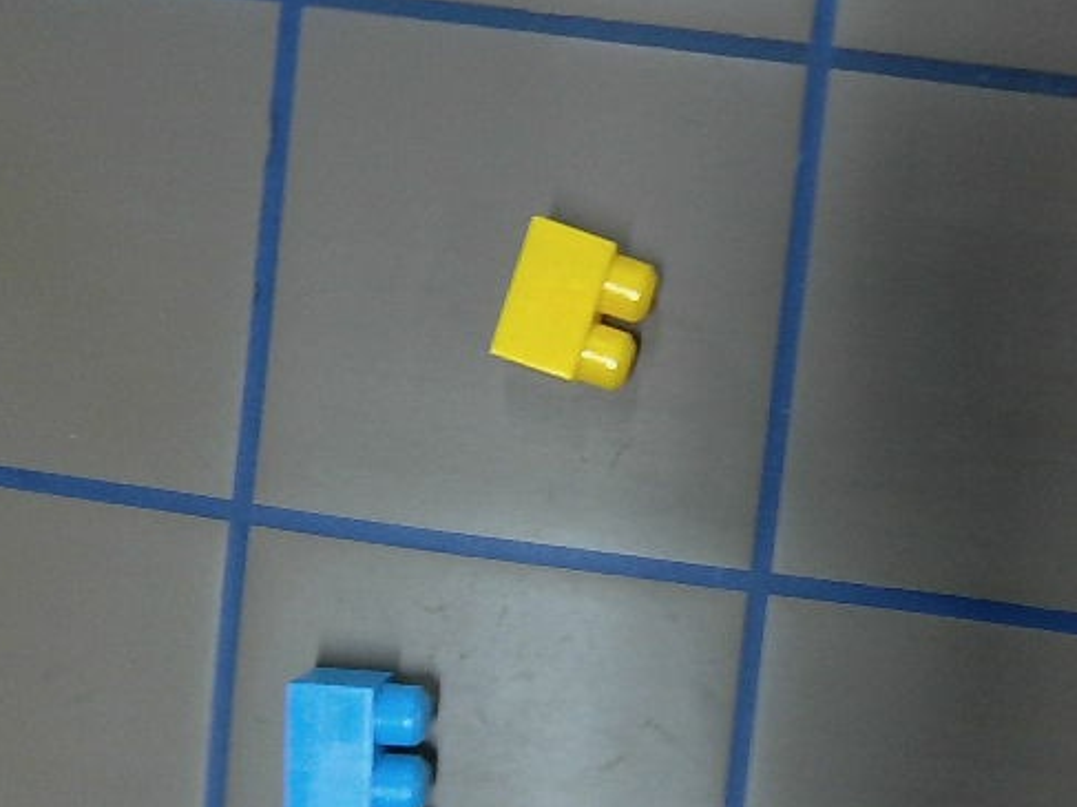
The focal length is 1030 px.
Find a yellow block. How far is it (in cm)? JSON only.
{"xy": [571, 284], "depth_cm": 43.8}
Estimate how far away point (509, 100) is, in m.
0.465
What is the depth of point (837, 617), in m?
0.473
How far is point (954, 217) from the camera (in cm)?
46.5
